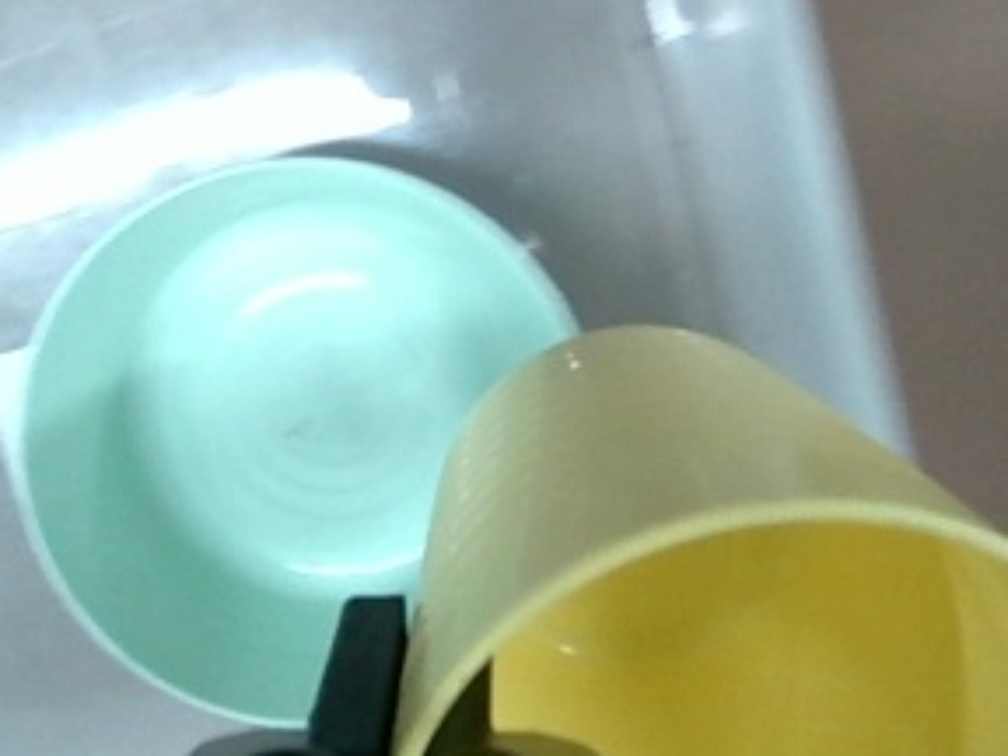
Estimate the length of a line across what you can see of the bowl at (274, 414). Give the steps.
Physical size ≈ 11.9 cm
Opposite edges: (106, 641), (401, 174)
Apparent size = √((401 − 106)² + (641 − 174)²) = 552 px
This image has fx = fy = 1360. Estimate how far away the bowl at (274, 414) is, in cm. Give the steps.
Depth = focal length × physical size ÷ apparent size = 1360 × 11.9 ÷ 552 = 29.3 cm
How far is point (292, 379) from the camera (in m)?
0.319
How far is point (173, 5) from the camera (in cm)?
31.0
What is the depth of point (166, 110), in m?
0.313
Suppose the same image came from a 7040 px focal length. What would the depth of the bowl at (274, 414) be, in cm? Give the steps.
Depth = focal length × physical size ÷ apparent size = 7040 × 11.9 ÷ 552 = 151.8 cm
